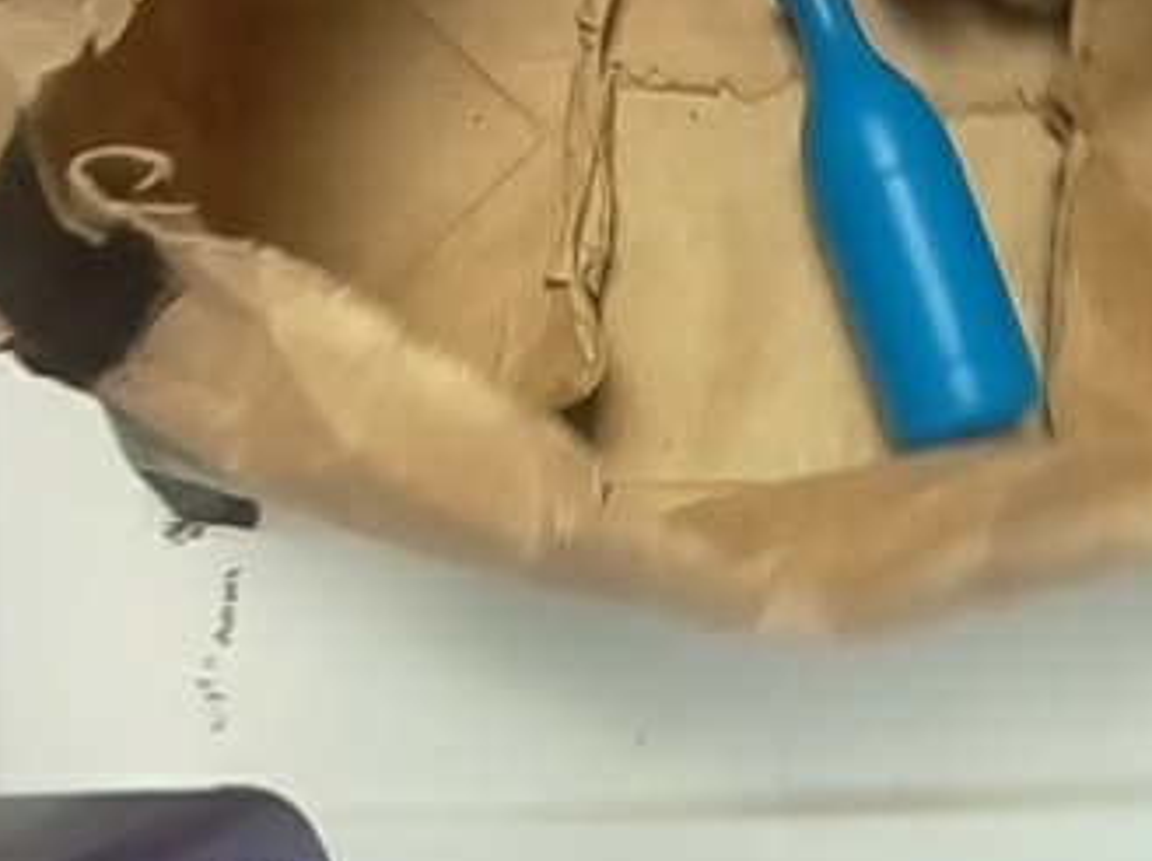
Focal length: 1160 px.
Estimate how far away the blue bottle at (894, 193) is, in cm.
24.4
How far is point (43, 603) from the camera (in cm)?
25.3
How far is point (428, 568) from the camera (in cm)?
25.7
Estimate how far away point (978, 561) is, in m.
0.126
